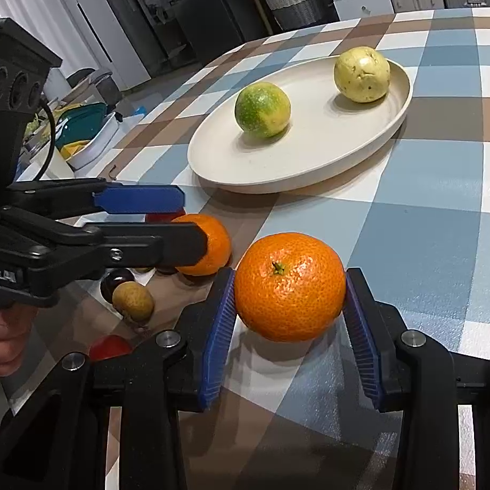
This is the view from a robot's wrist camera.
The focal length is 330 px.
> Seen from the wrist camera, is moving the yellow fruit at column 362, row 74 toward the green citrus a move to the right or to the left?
left
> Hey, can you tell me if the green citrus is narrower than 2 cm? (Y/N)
N
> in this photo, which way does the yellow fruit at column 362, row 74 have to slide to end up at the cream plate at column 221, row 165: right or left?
left
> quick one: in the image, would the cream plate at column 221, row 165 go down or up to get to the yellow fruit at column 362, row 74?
up
